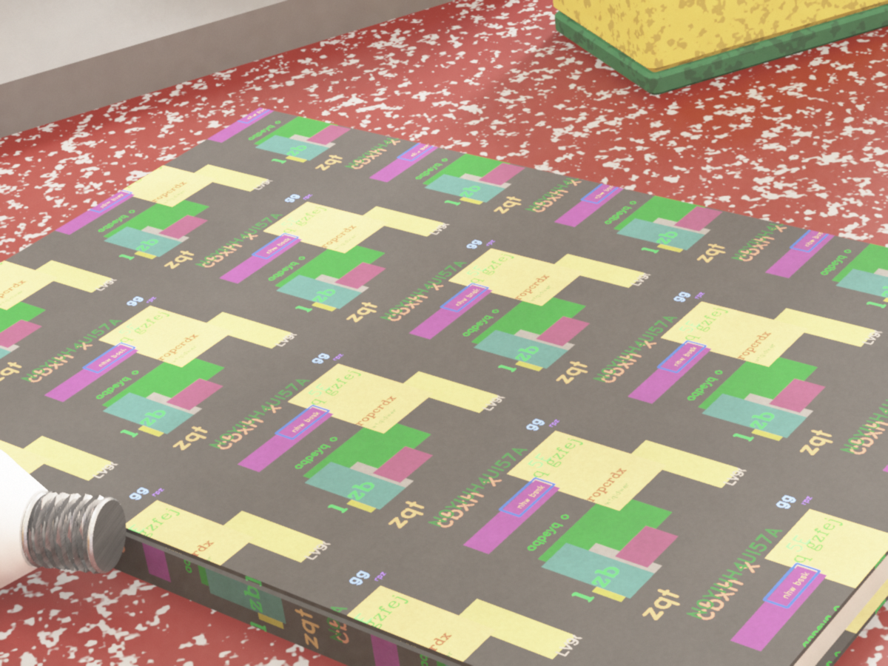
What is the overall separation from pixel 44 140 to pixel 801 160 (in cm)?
20.3

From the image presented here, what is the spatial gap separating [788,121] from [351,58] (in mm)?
132

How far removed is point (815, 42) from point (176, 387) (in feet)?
0.72

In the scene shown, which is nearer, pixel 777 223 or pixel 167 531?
pixel 167 531

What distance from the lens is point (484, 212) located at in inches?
18.18

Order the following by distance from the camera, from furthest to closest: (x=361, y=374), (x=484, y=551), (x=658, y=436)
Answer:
(x=361, y=374)
(x=658, y=436)
(x=484, y=551)

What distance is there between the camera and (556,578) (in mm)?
344

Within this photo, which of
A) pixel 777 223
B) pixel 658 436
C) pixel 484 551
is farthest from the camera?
pixel 777 223

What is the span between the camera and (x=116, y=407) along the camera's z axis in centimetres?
40.7

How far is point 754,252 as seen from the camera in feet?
1.42

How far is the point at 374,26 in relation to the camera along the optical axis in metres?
0.59

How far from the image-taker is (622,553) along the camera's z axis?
0.35 m

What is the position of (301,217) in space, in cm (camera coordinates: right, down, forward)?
(-3.3, -2.7, 47.0)

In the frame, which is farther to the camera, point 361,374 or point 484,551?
point 361,374

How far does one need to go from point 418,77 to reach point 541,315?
15.6 cm

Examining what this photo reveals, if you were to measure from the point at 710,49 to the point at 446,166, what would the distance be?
0.291ft

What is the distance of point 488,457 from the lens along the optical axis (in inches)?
14.85

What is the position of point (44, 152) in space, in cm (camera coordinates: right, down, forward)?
(-10.6, -4.8, 54.4)

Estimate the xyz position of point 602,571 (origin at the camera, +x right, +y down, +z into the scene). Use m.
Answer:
(0.027, 0.040, 0.344)

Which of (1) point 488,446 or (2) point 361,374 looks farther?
(2) point 361,374

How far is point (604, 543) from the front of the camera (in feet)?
1.15

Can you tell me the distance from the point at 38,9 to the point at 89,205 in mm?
107

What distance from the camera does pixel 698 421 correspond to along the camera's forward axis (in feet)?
1.25
